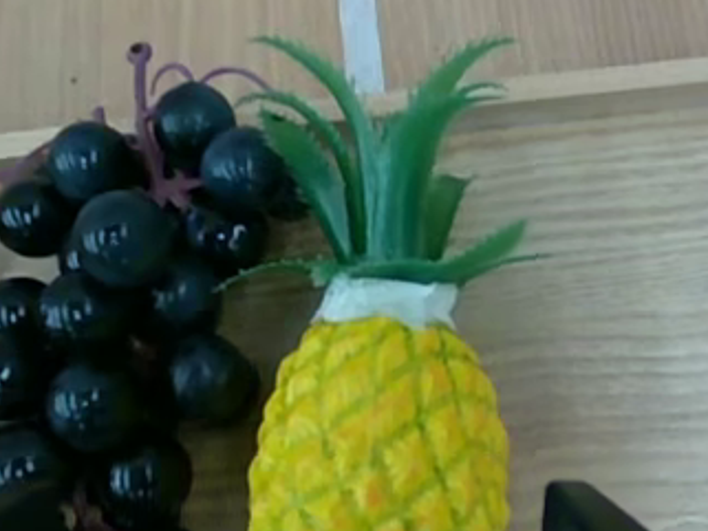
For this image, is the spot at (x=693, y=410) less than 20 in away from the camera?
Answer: yep
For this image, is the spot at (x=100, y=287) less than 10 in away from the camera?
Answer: yep
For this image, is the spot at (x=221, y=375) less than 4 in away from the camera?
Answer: nope
